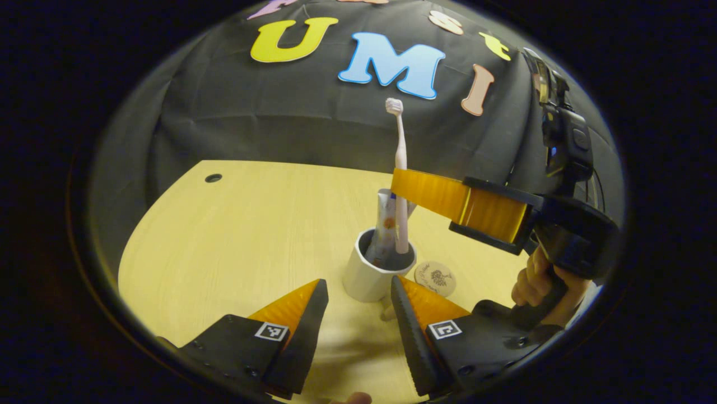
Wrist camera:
ok so the cup at (372, 271) and the desktop at (241, 225), which one is further away from the camera in this shot
Reply in plain English. My answer is the desktop.
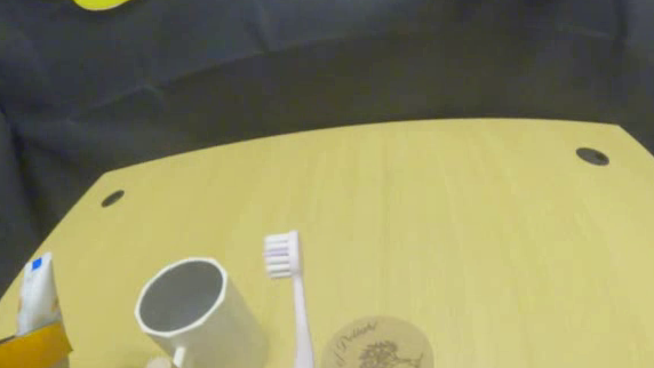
ok so the surface at (342, 58) and the coaster at (377, 362), which one is further away from the camera in this shot
Reply in plain English. My answer is the surface at (342, 58).
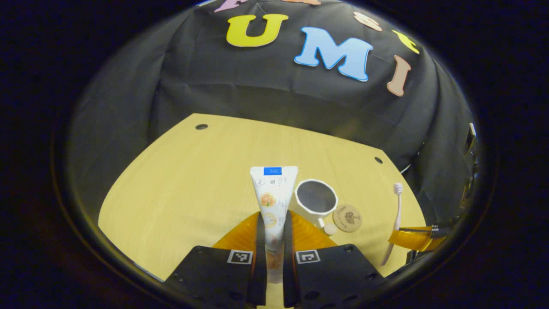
ok so the desktop at (180, 188) and the surface at (163, 205), which one is further away from the camera in this shot
Reply in plain English. My answer is the desktop at (180, 188).
